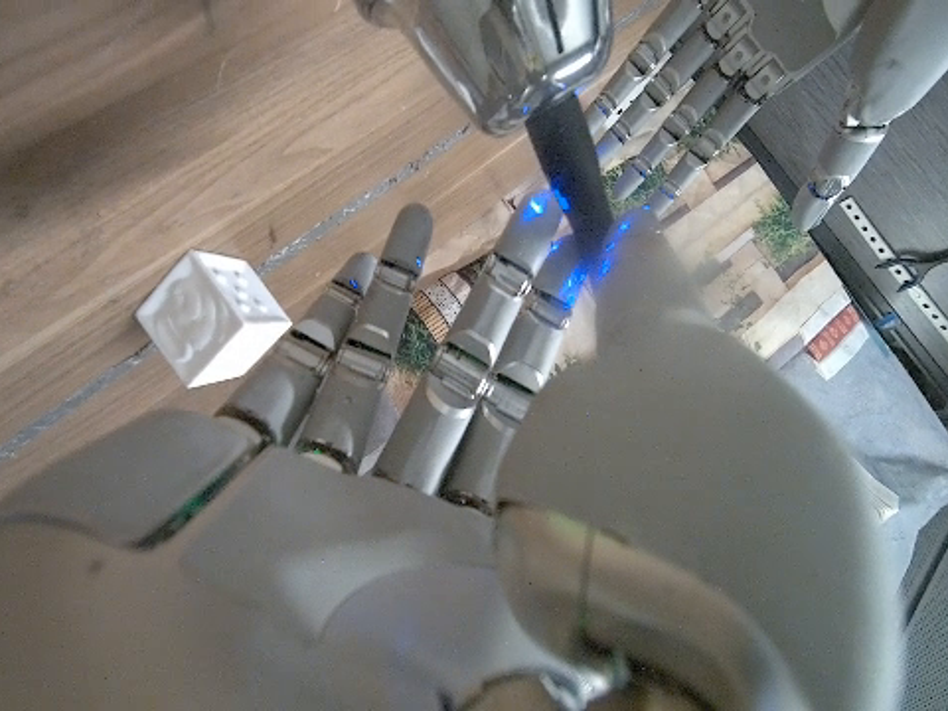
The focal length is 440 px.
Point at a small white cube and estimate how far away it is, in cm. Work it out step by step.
Location: (212, 316)
Endpoints: (162, 353), (259, 280)
Span in pixels = √((259 − 162)² + (353 − 280)²) = 121 px
Real span ≈ 7.1 cm
Distance = focal length × real span ÷ span in pixels = 440 × 7.1 ÷ 121 = 25.8 cm
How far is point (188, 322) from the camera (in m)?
0.25
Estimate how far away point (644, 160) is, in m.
0.31
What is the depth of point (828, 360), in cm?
73.1
